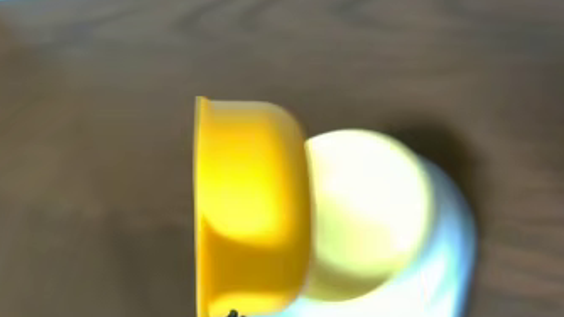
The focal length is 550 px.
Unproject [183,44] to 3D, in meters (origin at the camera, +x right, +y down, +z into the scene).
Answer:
(-0.115, -0.131, 0.626)

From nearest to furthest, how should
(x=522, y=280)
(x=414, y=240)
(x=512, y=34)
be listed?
(x=414, y=240) < (x=522, y=280) < (x=512, y=34)

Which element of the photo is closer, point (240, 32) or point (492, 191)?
point (492, 191)

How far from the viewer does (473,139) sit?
0.438m

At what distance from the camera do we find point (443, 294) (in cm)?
37.1

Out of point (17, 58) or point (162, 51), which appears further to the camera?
point (17, 58)

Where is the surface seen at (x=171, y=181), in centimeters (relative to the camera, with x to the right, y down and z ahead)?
(-11.2, 2.3, 54.3)

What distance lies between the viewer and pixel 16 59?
2.548 ft

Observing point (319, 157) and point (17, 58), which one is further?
point (17, 58)

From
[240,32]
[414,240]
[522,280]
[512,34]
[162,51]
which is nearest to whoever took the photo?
[414,240]

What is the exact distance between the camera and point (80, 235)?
564mm

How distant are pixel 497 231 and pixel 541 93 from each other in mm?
111

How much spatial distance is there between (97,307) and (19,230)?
0.570 ft

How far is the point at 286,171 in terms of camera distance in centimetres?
11.1

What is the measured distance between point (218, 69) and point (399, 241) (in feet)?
0.955

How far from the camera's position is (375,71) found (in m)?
0.501

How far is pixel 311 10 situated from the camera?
56.4cm

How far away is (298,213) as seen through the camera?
0.359ft

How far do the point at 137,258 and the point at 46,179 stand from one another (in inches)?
7.67

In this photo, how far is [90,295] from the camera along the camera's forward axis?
20.57 inches

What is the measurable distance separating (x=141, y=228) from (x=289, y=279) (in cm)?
45.2

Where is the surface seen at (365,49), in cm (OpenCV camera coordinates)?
(7.3, -9.8, 51.6)

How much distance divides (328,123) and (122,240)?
0.234 m
